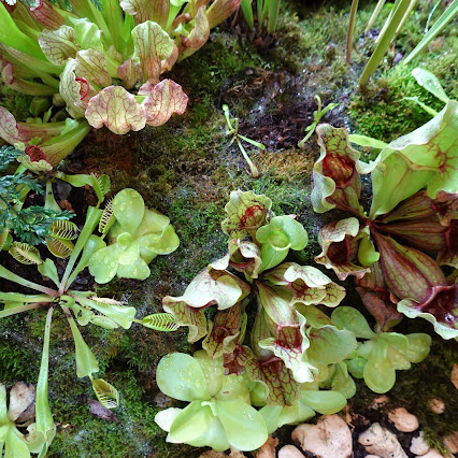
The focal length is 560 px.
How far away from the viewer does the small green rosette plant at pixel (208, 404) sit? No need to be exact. roughly 0.38 meters
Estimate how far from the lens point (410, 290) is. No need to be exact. roughly 0.38 meters
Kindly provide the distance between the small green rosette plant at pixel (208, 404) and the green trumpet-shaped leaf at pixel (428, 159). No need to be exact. roughly 0.22 meters
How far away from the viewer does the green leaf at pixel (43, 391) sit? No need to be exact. roughly 0.38 meters
